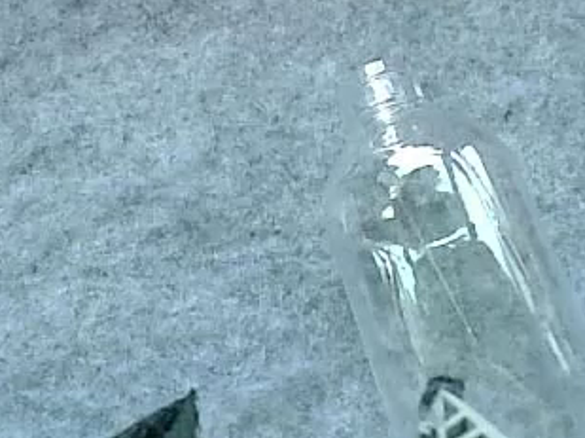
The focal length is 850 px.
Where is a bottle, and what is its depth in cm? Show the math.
Pixel: (459, 298)
Opposite edges: (373, 370), (566, 284)
Size in the image = √((566 − 373)² + (370 − 284)²) = 211 px
Physical size ≈ 4.8 cm
Distance from the camera = focal length × physical size ÷ size in the image = 850 × 4.8 ÷ 211 = 19.3 cm
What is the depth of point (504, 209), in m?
0.199
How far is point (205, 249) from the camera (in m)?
0.200
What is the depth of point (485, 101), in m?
0.212
